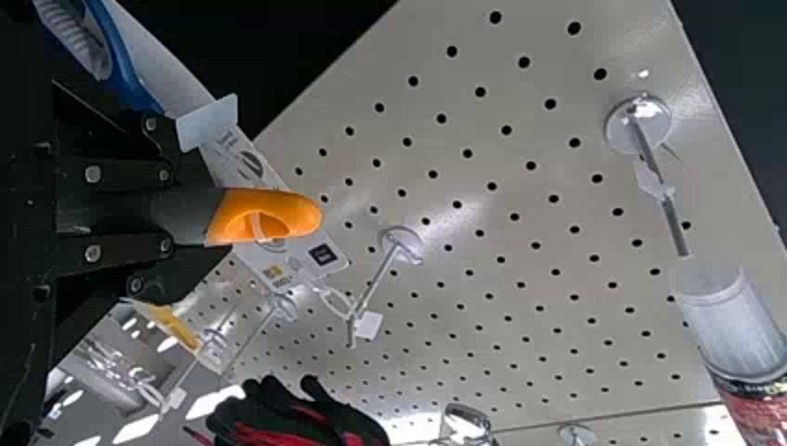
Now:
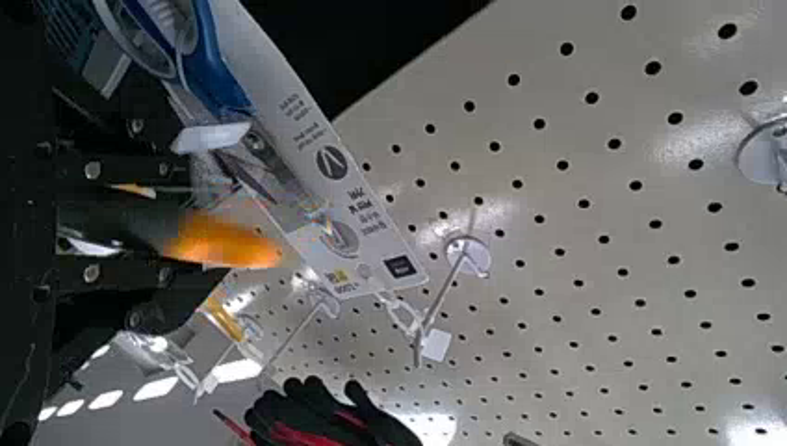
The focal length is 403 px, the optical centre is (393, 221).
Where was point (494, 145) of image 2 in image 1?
[407, 141]
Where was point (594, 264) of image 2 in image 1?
[511, 241]
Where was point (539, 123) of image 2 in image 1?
[441, 118]
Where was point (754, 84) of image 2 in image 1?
[604, 71]
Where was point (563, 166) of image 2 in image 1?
[468, 154]
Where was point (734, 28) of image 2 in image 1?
[578, 25]
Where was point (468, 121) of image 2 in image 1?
[381, 121]
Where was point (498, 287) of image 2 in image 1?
[433, 272]
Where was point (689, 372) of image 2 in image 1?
[608, 331]
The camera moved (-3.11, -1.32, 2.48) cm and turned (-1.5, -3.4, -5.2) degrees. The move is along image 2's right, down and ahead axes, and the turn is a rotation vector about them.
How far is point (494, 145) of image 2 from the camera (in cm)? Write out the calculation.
Match in image 1: (407, 141)
Lens distortion: small
Without the rotation = (407, 141) rotated by (1.5, 3.4, 5.2) degrees = (439, 132)
Shift in x = 439 − 494 = -55 px
Pixels from centre = 439 − 393 = 46 px
Depth = (focal length × move right − pixels from centre × move ahead) / shift = (403 × (-3.11) − 46 × 2.48) / (-55) = (-1253.33 − 114.08) / (-55) = -1367.41 / (-55) = 24.9 cm
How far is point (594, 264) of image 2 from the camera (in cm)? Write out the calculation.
Match in image 1: (511, 241)
Lens distortion: small
Without the rotation = (511, 241) rotated by (1.5, 3.4, 5.2) degrees = (535, 243)
Shift in x = 535 − 594 = -59 px
Pixels from centre = 535 − 393 = 142 px
Depth = (focal length × move right − pixels from centre × move ahead) / shift = (403 × (-3.11) − 142 × 2.48) / (-59) = (-1253.33 − 352.16) / (-59) = -1605.49 / (-59) = 27.2 cm
